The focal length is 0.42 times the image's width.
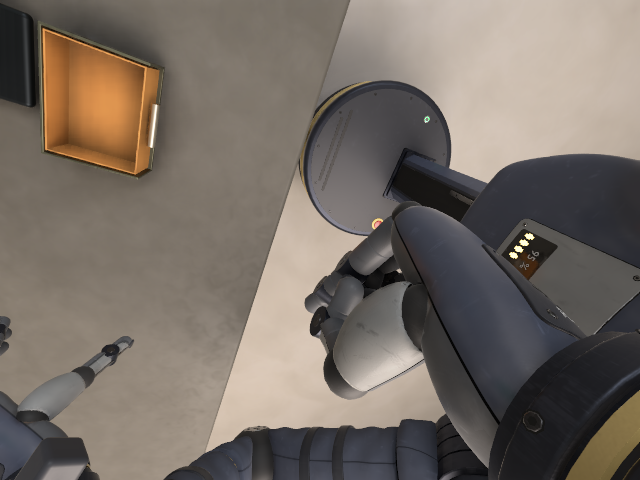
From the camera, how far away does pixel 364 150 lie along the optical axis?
0.94 m

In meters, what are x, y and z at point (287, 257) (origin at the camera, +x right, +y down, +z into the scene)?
(-0.158, 0.085, 1.377)

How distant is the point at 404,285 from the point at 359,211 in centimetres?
95.6

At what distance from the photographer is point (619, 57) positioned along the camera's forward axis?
3.954 ft

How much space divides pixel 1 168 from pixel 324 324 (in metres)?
0.51

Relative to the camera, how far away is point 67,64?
1.089ft

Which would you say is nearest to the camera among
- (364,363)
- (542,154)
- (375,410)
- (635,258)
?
(364,363)

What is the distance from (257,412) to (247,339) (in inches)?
25.38

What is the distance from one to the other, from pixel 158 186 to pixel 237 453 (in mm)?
393

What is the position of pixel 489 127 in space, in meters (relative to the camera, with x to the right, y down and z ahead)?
(0.747, -0.495, 1.250)

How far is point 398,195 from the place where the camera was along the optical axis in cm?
94.2

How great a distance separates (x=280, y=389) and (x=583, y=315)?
1.84 metres

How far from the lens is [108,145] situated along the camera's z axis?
0.38 m

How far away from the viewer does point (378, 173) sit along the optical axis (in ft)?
3.24

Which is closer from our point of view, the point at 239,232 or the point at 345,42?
the point at 239,232

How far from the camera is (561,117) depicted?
50.52 inches

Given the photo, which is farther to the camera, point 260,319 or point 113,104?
point 260,319

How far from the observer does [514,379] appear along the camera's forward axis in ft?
0.21

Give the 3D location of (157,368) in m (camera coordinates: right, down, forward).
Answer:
(-0.328, 0.259, 0.572)

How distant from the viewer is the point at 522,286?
0.272ft

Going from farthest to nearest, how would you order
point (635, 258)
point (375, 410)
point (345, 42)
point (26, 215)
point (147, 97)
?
1. point (375, 410)
2. point (345, 42)
3. point (26, 215)
4. point (147, 97)
5. point (635, 258)

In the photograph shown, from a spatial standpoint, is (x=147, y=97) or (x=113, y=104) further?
(x=113, y=104)

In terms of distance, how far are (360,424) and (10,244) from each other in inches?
90.08
